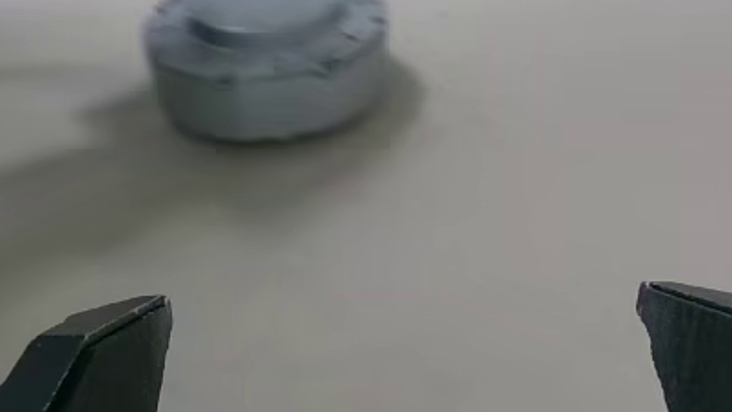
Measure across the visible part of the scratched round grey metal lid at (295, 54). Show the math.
Actual span ≈ 8.4 cm
Edges: (149, 54), (386, 54)
Apparent span = 386 - 149 = 237 px
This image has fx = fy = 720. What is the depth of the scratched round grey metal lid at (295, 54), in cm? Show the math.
Distance = focal length * actual span / apparent span = 720 * 8.4 / 237 = 25.5 cm
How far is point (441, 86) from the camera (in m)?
0.269
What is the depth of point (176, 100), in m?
0.252
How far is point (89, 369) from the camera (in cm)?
7.4
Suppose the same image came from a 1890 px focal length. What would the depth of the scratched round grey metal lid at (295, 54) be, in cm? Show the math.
Distance = focal length * actual span / apparent span = 1890 * 8.4 / 237 = 67.0 cm
